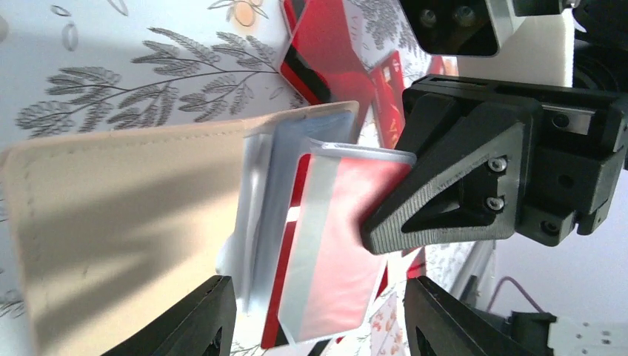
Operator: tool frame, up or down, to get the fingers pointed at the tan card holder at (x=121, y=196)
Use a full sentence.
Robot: To aim directly at the tan card holder at (x=121, y=196), the end effector must shift, in its own frame, up.
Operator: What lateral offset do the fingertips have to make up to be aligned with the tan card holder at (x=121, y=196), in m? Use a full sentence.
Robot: Measured sideways from the fingers, the position of the tan card holder at (x=121, y=196) is 0.07 m to the left.
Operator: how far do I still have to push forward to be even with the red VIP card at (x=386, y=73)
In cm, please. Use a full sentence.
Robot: Counting only the direction the gripper points, the red VIP card at (x=386, y=73) is ahead of the jaw tips by 19 cm.
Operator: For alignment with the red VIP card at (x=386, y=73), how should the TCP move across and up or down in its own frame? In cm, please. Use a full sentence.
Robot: The in-plane displacement from the gripper axis to the red VIP card at (x=386, y=73) amounts to 5 cm to the right and 4 cm up.
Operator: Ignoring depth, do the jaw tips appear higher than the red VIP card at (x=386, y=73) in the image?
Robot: No.
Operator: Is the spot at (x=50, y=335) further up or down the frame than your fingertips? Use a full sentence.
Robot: The spot at (x=50, y=335) is further down in the frame.
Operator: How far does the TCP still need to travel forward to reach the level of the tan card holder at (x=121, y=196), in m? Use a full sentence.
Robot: For the fingertips to be even with the tan card holder at (x=121, y=196), the arm must advance 0.02 m.
